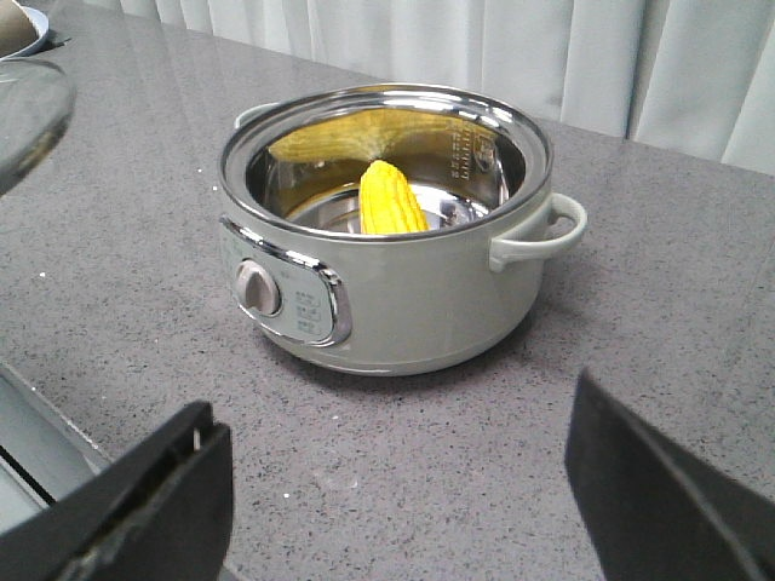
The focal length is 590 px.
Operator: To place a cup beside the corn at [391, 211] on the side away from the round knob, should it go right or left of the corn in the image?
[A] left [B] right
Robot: B
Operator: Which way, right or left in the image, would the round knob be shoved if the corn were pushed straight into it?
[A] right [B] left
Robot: B
